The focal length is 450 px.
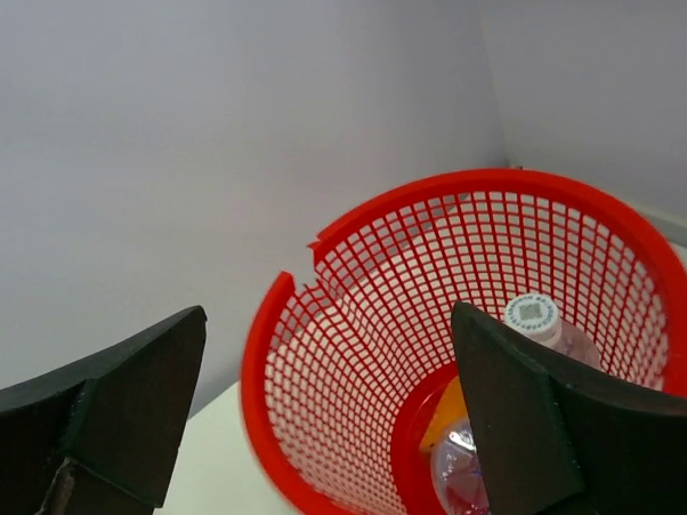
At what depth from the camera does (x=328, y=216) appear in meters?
0.571

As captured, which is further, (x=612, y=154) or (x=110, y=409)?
(x=612, y=154)

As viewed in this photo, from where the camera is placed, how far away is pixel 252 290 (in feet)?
1.841

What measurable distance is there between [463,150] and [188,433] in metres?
0.525

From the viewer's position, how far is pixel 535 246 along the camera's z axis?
0.330 metres

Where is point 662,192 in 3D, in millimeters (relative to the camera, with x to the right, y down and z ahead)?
(347, -71, 485)

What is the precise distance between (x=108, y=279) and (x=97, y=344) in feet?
0.263

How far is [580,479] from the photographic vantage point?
0.071 metres

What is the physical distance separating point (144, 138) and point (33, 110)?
89 mm

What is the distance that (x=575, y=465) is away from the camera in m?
0.072

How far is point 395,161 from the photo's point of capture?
588 mm

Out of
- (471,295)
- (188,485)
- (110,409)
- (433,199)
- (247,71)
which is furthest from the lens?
(188,485)

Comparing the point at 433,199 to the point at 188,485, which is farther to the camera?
the point at 188,485

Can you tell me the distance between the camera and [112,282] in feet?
1.541

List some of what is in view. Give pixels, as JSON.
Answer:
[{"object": "clear white-capped bottle", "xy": [534, 314]}]

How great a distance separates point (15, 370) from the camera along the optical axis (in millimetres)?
458

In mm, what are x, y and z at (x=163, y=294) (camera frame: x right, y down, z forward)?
(-202, 41, 505)

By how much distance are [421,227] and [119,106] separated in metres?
0.294
